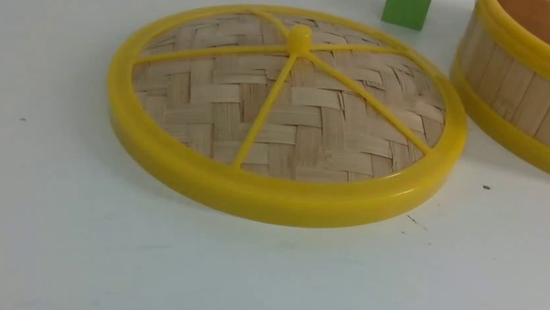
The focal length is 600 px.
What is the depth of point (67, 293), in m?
0.27
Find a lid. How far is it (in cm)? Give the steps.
Pixel: (295, 110)
Edge pixels: (109, 86), (461, 145)
Apparent size = √((461 - 109)² + (145 - 86)²) = 357 px
Real size ≈ 21.3 cm
Distance = focal length · real size / apparent size = 600 · 21.3 / 357 = 35.8 cm
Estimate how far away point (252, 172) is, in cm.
31.6
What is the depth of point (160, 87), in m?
0.36
